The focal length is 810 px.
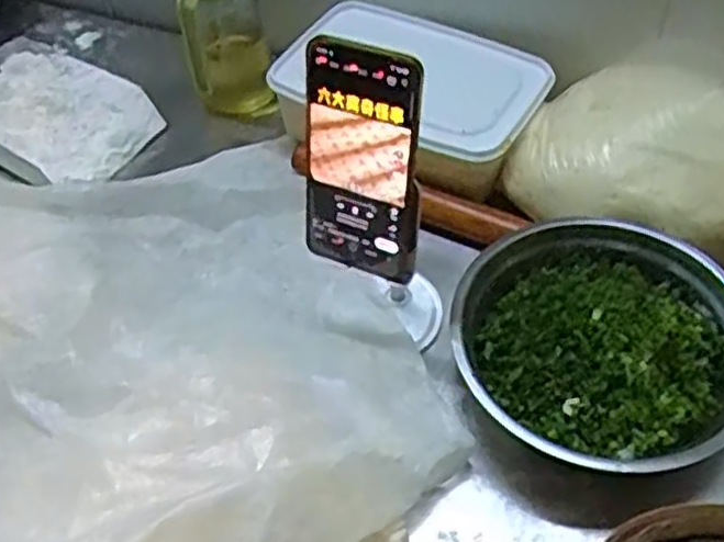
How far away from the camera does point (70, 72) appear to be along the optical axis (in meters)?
0.813

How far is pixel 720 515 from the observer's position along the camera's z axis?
18.28 inches

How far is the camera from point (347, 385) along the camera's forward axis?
0.554m

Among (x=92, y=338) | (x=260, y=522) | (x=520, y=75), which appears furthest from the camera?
(x=520, y=75)

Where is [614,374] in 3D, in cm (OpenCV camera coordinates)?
(17.1, 7.0, 54.9)

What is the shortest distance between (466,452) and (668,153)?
0.899 feet

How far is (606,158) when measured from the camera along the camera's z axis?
0.626m

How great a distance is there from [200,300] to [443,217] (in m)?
0.210

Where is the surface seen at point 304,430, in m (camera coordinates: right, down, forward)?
(-0.036, 0.100, 0.508)

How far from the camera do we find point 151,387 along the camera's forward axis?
54.0cm

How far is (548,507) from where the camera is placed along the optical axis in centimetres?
54.1

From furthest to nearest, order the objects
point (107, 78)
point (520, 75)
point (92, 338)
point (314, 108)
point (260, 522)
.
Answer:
point (107, 78)
point (520, 75)
point (92, 338)
point (314, 108)
point (260, 522)

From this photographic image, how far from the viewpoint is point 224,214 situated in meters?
0.711

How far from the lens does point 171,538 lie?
450mm

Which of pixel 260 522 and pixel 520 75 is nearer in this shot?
pixel 260 522

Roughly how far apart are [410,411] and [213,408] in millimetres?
129

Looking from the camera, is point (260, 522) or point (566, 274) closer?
point (260, 522)

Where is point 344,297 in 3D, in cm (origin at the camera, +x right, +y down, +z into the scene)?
(-1.4, 2.2, 65.1)

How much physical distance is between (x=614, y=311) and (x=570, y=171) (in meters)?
0.129

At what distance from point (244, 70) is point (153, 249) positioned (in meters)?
0.246

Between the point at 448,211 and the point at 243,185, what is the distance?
7.38 inches

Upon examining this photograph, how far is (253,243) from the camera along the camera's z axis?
2.281ft

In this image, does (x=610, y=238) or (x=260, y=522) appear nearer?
(x=260, y=522)
